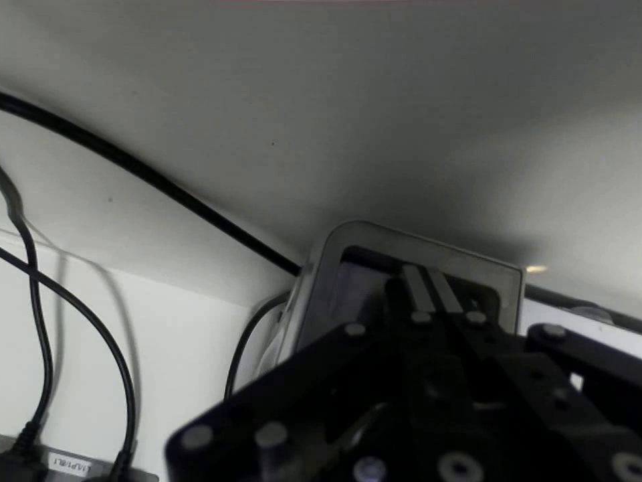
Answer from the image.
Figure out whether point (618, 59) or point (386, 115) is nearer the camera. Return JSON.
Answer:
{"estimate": "point (618, 59)"}
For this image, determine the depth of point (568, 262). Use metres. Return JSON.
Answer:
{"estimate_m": 0.194}
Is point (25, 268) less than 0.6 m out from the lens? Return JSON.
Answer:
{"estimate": true}
